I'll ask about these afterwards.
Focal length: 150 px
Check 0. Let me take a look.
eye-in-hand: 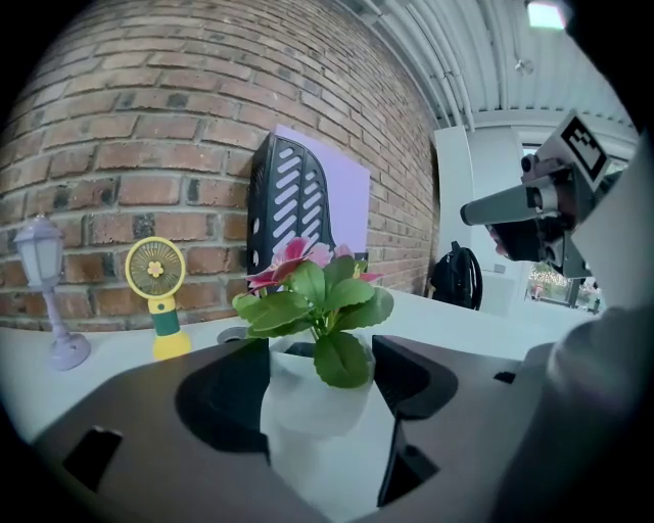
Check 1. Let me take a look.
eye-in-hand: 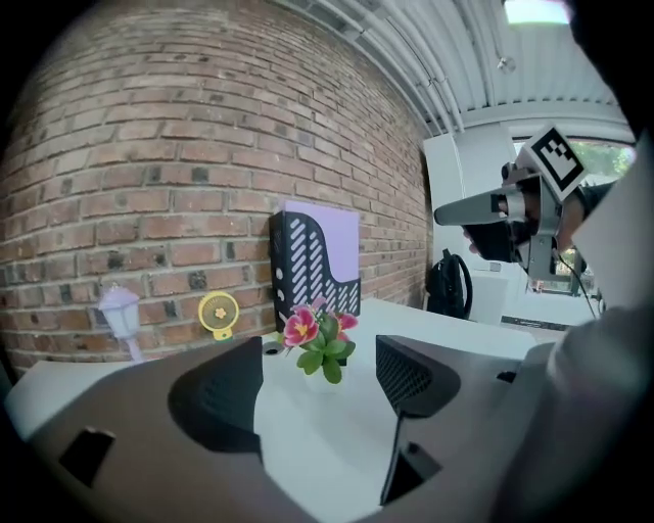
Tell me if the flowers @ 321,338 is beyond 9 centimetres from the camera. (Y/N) Y.
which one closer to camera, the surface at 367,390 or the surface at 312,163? surface at 367,390
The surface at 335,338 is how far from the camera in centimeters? 19
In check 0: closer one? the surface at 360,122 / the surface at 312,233 surface at 312,233
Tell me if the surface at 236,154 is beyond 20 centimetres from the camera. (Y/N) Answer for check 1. Y.
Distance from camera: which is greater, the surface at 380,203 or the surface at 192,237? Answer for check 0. surface at 380,203
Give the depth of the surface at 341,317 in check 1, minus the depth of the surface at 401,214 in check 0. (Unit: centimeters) -45
